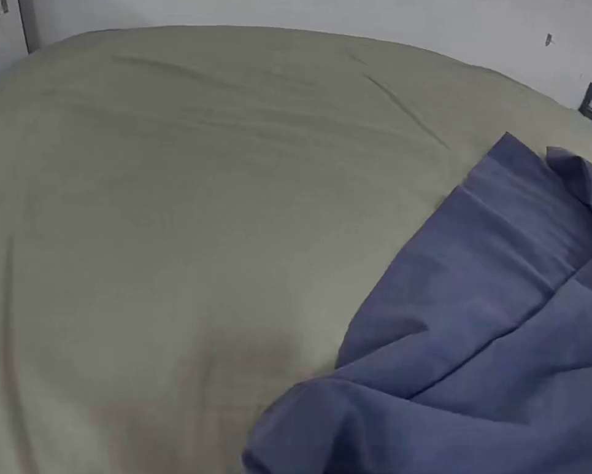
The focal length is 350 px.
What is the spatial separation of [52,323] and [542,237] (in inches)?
13.44

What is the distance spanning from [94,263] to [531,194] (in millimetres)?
358

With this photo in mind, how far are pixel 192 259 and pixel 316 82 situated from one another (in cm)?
33.6

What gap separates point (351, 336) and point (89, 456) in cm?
13.2

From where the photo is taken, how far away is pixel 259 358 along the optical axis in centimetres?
14.7

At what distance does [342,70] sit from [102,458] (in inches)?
21.25

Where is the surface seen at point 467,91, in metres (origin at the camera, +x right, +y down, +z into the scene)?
(0.298, -0.277, 0.559)

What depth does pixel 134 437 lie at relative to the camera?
0.12 m

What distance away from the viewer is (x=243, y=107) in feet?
1.14

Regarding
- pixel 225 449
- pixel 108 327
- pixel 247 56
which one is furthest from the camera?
pixel 247 56

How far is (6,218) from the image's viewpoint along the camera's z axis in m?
0.21

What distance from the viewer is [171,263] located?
0.604ft

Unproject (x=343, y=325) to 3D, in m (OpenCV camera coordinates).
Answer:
(0.023, 0.042, 0.165)

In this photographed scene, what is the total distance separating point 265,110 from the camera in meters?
0.34

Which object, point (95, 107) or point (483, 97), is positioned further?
point (483, 97)

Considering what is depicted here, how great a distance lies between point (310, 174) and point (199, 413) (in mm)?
184

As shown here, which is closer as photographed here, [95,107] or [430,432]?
[430,432]

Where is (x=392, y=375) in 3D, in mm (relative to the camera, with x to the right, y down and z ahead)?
(45, 62, 146)

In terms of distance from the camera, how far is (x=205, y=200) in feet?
0.74

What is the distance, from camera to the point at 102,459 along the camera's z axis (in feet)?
0.35

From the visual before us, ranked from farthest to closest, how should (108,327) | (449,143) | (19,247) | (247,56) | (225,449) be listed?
(247,56)
(449,143)
(19,247)
(108,327)
(225,449)

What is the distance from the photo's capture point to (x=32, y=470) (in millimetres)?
96

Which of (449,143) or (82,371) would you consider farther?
(449,143)
